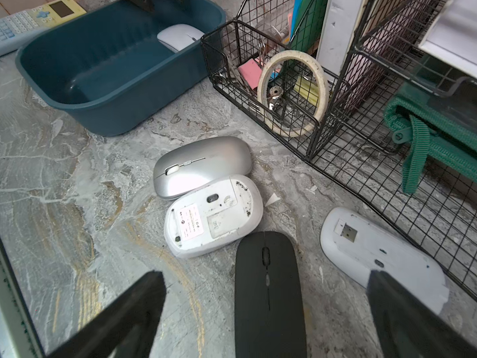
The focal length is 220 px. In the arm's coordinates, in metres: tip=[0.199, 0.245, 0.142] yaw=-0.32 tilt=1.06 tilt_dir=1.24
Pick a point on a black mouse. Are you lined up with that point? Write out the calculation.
Black mouse: pixel (268, 305)
Going straight down, the gripper lands at: (268, 300)
Error right in the picture ≈ 0.001 m
Error up in the picture ≈ -0.003 m
Picture right, in the arm's axes = (cos(yaw), sin(yaw)) = (cos(-0.32), sin(-0.32)) = (0.949, -0.315)
Picture up, in the arm's axes = (-sin(yaw), cos(yaw)) = (0.315, 0.949)
Move = error right × picture right + error up × picture up = 0.001 × (0.949, -0.315) + (-0.003) × (0.315, 0.949) = (0.000, -0.003) m
Goal = tip + move = (0.199, 0.245) + (0.000, -0.003) = (0.199, 0.242) m
Distance to move = √(0.000² + (-0.003)²) = 0.003 m
Lined up (within 0.02 m)? 0.003 < 0.02, so yes
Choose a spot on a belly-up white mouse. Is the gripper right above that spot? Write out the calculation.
Belly-up white mouse: pixel (213, 216)
Going straight down, the gripper lands at: (268, 300)
Error right in the picture ≈ -0.053 m
Error up in the picture ≈ 0.064 m
Picture right, in the arm's axes = (cos(yaw), sin(yaw)) = (cos(-0.32), sin(-0.32)) = (0.949, -0.315)
Picture up, in the arm's axes = (-sin(yaw), cos(yaw)) = (0.315, 0.949)
Move = error right × picture right + error up × picture up = -0.053 × (0.949, -0.315) + 0.064 × (0.315, 0.949) = (-0.030, 0.077) m
Goal = tip + move = (0.199, 0.245) + (-0.030, 0.077) = (0.169, 0.322) m
Distance to move = √((-0.030)² + 0.077²) = 0.083 m
Lined up (within 0.02 m)? 0.083 ≥ 0.02, so no
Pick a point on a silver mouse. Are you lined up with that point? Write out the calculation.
Silver mouse: pixel (203, 165)
Going straight down, the gripper lands at: (268, 300)
Error right in the picture ≈ -0.073 m
Error up in the picture ≈ 0.118 m
Picture right, in the arm's axes = (cos(yaw), sin(yaw)) = (cos(-0.32), sin(-0.32)) = (0.949, -0.315)
Picture up, in the arm's axes = (-sin(yaw), cos(yaw)) = (0.315, 0.949)
Move = error right × picture right + error up × picture up = -0.073 × (0.949, -0.315) + 0.118 × (0.315, 0.949) = (-0.032, 0.135) m
Goal = tip + move = (0.199, 0.245) + (-0.032, 0.135) = (0.167, 0.380) m
Distance to move = √((-0.032)² + 0.135²) = 0.139 m
Lined up (within 0.02 m)? 0.139 ≥ 0.02, so no
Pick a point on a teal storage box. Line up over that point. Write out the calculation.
Teal storage box: pixel (106, 103)
Going straight down, the gripper lands at: (268, 300)
Error right in the picture ≈ -0.178 m
Error up in the picture ≈ 0.168 m
Picture right, in the arm's axes = (cos(yaw), sin(yaw)) = (cos(-0.32), sin(-0.32)) = (0.949, -0.315)
Picture up, in the arm's axes = (-sin(yaw), cos(yaw)) = (0.315, 0.949)
Move = error right × picture right + error up × picture up = -0.178 × (0.949, -0.315) + 0.168 × (0.315, 0.949) = (-0.116, 0.216) m
Goal = tip + move = (0.199, 0.245) + (-0.116, 0.216) = (0.083, 0.461) m
Distance to move = √((-0.116)² + 0.216²) = 0.245 m
Lined up already (within 0.02 m)? 0.245 ≥ 0.02, so no
